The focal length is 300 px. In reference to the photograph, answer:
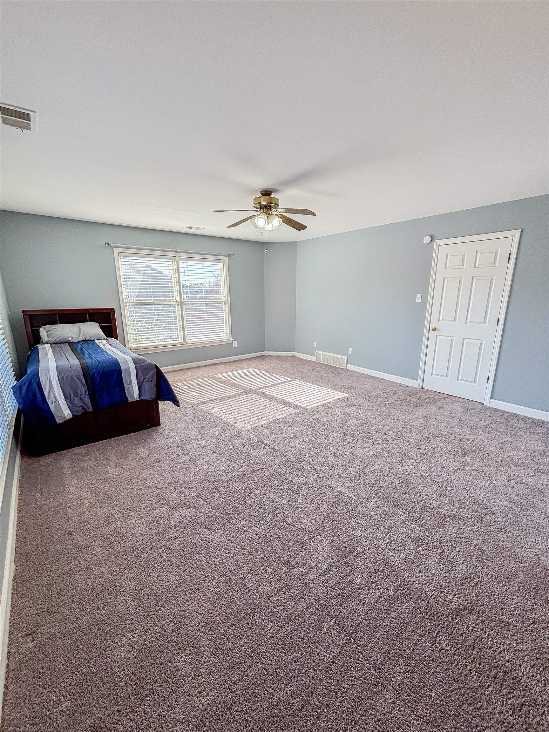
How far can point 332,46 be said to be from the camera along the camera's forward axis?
1.26 metres

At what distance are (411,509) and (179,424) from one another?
2.40 m

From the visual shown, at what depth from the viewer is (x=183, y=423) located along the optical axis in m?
3.36

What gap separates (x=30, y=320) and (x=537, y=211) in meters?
6.25

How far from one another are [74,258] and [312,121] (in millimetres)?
3977

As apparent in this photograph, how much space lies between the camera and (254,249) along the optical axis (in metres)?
6.09

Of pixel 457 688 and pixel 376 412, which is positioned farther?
pixel 376 412

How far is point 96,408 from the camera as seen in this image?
9.41 ft

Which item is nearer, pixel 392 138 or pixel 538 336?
pixel 392 138

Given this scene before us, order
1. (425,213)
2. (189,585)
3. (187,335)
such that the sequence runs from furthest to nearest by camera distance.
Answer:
(187,335) > (425,213) > (189,585)

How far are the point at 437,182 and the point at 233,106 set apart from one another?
2112 millimetres

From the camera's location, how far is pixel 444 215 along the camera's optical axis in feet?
12.8

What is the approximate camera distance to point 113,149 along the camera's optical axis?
217 cm

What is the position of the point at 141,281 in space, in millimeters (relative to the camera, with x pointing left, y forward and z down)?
(2199, 4898, -1398)

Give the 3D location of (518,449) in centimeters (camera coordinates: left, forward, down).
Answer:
(-231, 279, 79)

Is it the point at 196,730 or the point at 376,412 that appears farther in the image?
the point at 376,412

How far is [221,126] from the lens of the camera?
1.86 metres

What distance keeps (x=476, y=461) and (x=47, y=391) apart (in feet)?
12.5

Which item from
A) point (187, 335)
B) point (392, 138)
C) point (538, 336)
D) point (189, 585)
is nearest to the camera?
point (189, 585)

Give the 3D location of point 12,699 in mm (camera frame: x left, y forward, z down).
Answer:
(944, 1063, 1201)

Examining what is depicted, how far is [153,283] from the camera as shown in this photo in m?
5.02

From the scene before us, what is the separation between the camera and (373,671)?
45.1 inches

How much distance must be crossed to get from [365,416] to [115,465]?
2636 mm
